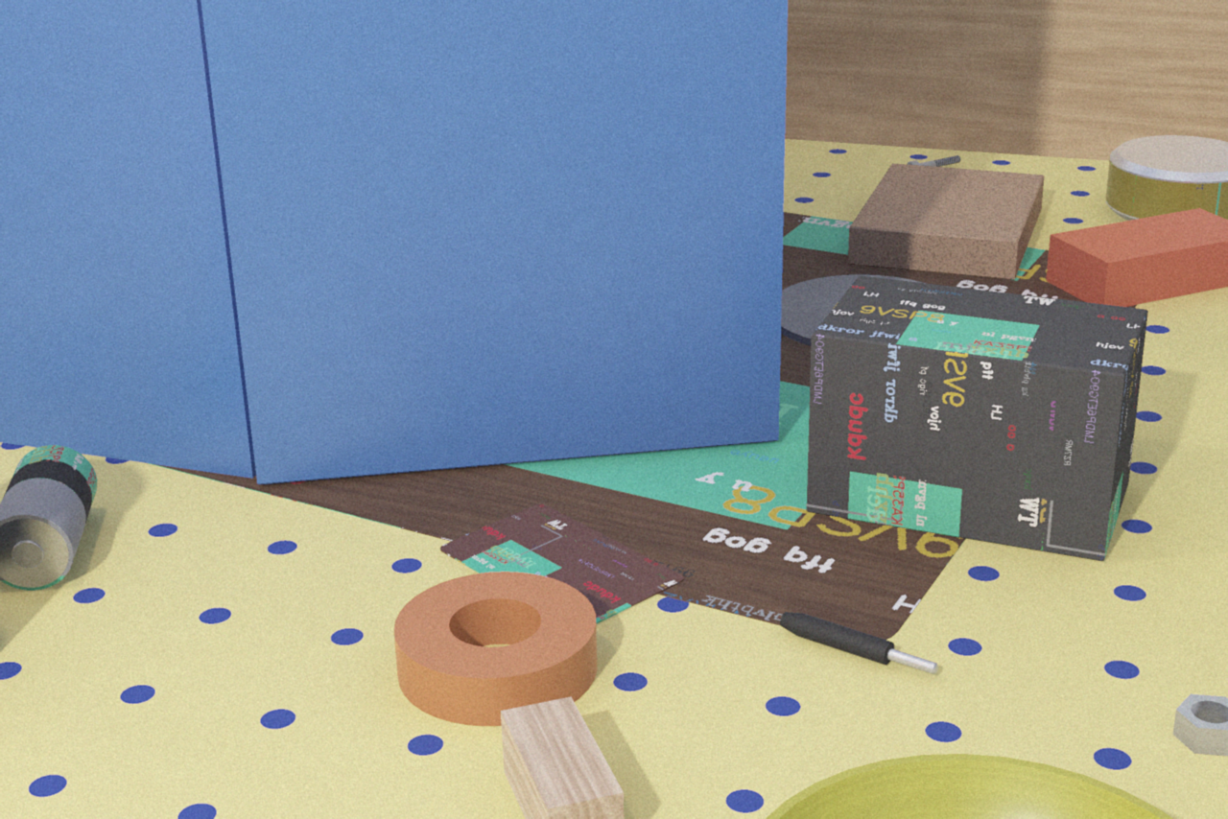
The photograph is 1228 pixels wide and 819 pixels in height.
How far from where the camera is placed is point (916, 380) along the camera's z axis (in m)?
0.68

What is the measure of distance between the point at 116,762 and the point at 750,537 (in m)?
0.26

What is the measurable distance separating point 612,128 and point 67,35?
21.8cm

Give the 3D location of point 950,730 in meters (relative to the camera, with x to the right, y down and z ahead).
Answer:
(0.111, 0.106, 0.584)

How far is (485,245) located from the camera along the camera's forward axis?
2.367ft

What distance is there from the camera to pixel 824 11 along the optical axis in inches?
52.63

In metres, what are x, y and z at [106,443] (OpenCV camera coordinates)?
(-0.223, 0.015, 0.780)

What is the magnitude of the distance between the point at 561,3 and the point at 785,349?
254 mm

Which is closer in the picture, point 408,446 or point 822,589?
point 822,589

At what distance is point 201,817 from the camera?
0.55 meters

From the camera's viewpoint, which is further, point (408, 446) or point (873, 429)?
point (408, 446)

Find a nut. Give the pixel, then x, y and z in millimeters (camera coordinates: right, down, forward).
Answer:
(1203, 724), at (188, 101, 567)

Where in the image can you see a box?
[975, 413]

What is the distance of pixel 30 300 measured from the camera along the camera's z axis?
2.497 ft

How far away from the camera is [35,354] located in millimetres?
772

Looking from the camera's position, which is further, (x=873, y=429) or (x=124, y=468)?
(x=124, y=468)

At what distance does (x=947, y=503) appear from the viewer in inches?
27.42

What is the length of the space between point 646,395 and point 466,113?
0.15m

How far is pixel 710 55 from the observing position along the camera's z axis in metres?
0.70
